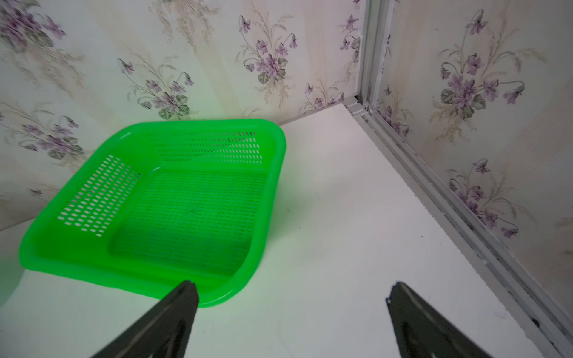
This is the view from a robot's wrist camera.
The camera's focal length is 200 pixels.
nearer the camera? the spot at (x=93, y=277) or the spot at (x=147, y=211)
Going with the spot at (x=93, y=277).
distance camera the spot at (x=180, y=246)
The depth is 0.347m.
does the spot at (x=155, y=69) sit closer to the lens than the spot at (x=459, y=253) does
no
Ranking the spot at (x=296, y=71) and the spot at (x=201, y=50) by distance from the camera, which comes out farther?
The farther one is the spot at (x=296, y=71).
